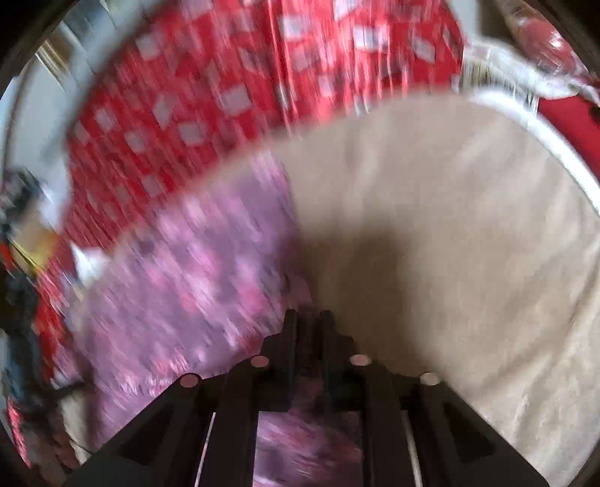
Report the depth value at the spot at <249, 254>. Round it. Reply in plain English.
The camera is 16 centimeters from the spot at <249, 254>.
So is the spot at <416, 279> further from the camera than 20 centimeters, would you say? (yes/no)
no
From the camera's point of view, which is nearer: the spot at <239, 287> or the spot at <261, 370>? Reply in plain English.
The spot at <261, 370>, I think.
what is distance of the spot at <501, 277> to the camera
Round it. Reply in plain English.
Estimated at 8 centimeters.
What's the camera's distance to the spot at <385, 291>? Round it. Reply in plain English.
About 11 centimeters from the camera.
